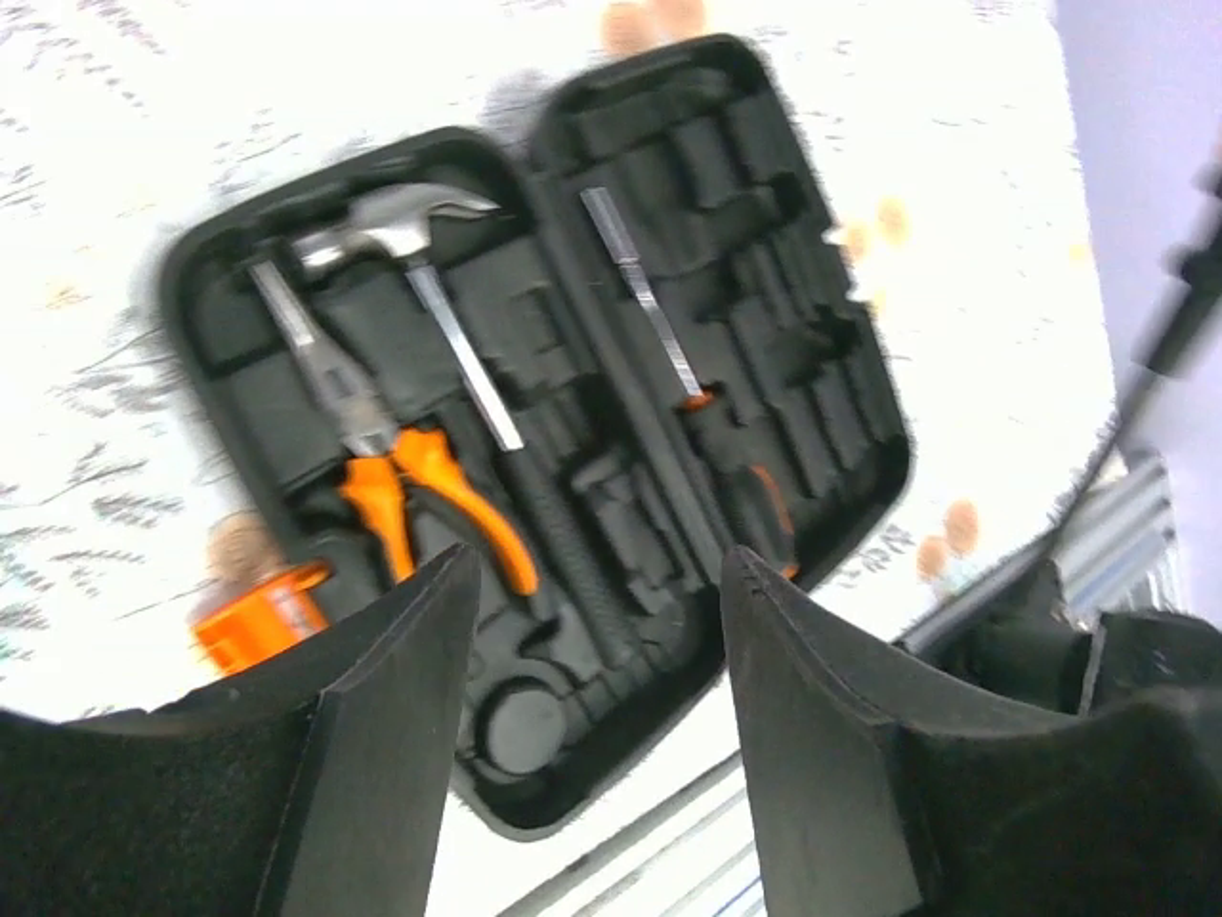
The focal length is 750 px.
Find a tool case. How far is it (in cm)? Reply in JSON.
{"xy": [680, 128], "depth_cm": 33.4}
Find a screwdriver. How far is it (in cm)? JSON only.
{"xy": [757, 514], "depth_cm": 34.1}
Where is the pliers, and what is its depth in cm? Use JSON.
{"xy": [388, 453], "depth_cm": 26.5}
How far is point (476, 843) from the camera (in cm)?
30.4
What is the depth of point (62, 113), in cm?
23.1
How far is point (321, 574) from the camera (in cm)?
24.5
